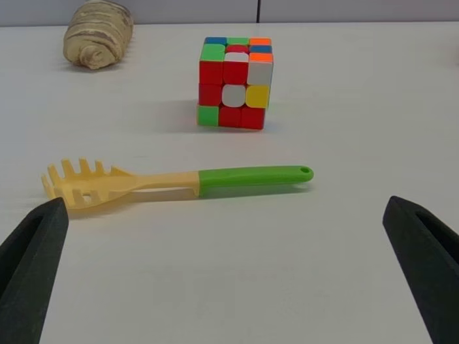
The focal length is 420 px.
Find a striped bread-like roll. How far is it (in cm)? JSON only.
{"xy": [98, 33], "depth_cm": 43.0}
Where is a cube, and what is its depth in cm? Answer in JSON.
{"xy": [237, 58], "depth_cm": 31.8}
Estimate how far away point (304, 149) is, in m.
0.325
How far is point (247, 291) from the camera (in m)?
0.220
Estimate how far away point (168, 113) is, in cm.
37.4
